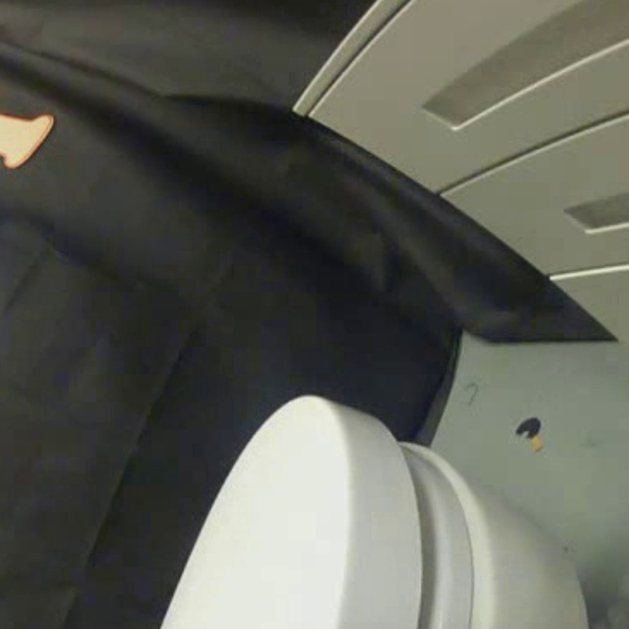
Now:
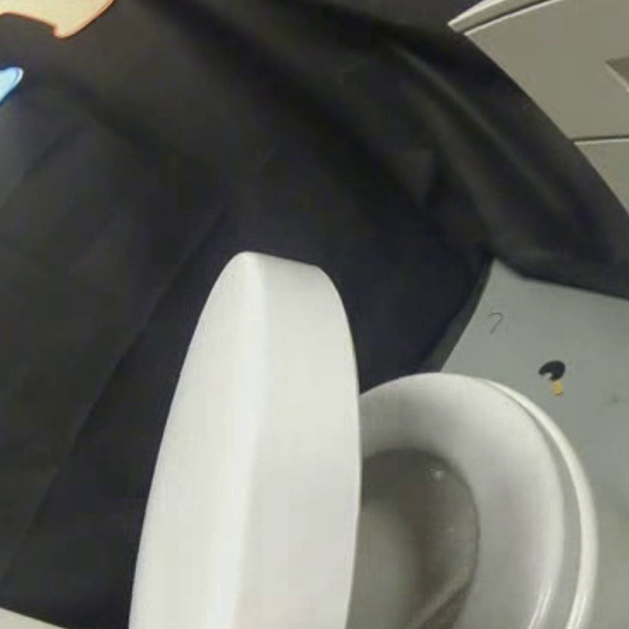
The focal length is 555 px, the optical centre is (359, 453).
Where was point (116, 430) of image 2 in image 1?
[127, 547]
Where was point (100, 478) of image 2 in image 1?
[119, 594]
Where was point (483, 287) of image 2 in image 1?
[457, 362]
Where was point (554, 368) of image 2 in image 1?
[530, 426]
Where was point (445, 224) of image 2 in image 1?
[407, 305]
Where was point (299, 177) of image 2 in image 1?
[256, 284]
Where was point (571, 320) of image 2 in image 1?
[540, 375]
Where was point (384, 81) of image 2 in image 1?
[311, 177]
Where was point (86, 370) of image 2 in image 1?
[89, 492]
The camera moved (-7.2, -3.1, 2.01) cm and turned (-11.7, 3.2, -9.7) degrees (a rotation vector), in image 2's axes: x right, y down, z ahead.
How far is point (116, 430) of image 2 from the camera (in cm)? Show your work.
Match in image 1: (127, 547)
Lens distortion: too large to triangulate
Depth ≈ 109.7 cm
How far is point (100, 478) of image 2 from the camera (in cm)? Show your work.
Match in image 1: (119, 594)
Lens distortion: too large to triangulate
Depth ≈ 111.6 cm
